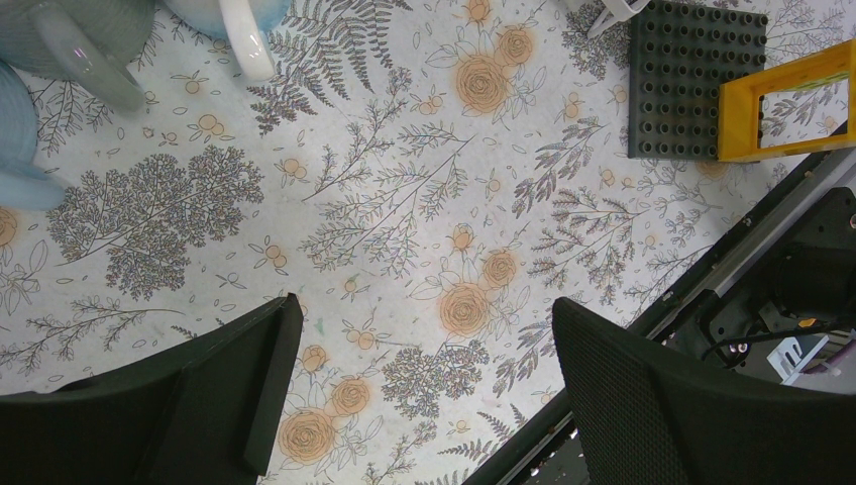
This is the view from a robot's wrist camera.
If someone slid the ribbed grey mug at (70, 39) farther out on the gripper's same side, would it move left or right as seen by the camera? Answer: left
Which side should I shove the ribbed grey mug at (70, 39) from, left or right, so it slides out of the frame across the closer side edge? Answer: right
